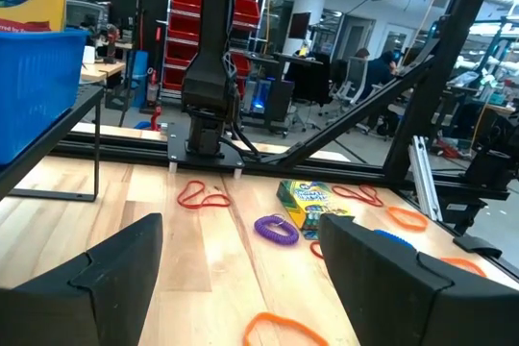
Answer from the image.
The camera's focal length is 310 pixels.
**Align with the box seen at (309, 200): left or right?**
right

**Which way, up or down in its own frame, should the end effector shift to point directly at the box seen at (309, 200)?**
down

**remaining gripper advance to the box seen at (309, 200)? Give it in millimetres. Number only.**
296

